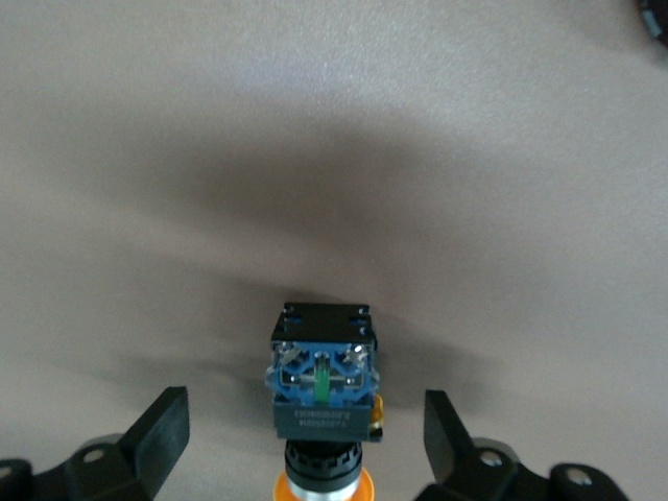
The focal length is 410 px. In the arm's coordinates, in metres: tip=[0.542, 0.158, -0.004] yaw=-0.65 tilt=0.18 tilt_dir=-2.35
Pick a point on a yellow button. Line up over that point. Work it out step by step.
Yellow button: at (321, 402)
Going straight down, the gripper lands at: (310, 399)
Error right in the image ~ 0.008 m
Error up in the image ~ 0.020 m
Image right, in the arm's axes = (cos(yaw), sin(yaw)) = (cos(-0.65), sin(-0.65)) = (0.796, -0.605)
Image up, in the arm's axes = (-sin(yaw), cos(yaw)) = (0.605, 0.796)
Move = error right * image right + error up * image up = 0.008 * (0.796, -0.605) + 0.020 * (0.605, 0.796) = (0.018, 0.011) m
Target = tip + move = (0.542, 0.158) + (0.018, 0.011) = (0.560, 0.169) m
Length of the move = sqrt(0.018**2 + 0.011**2) = 0.021 m
Lined up before the move (within 0.02 m)? 0.021 >= 0.02, so no
